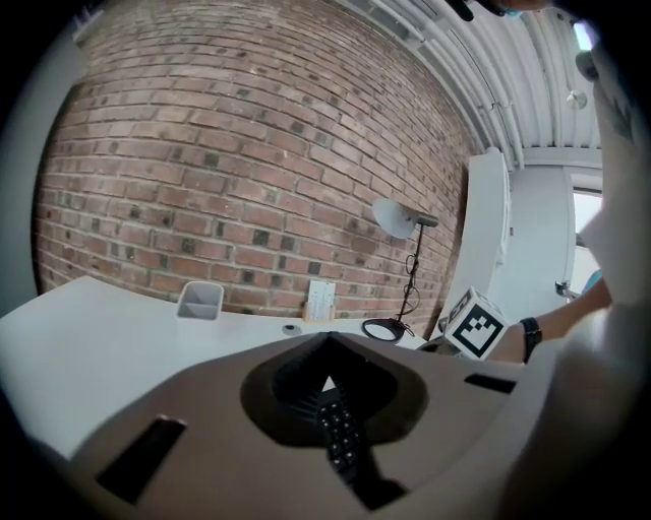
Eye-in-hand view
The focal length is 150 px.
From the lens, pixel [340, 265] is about 54.0 cm away.
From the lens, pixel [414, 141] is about 59.4 cm away.
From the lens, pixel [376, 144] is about 50.8 cm away.
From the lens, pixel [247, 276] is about 41.4 cm away.
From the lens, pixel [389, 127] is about 51.8 cm away.
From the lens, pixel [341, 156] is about 46.1 cm away.
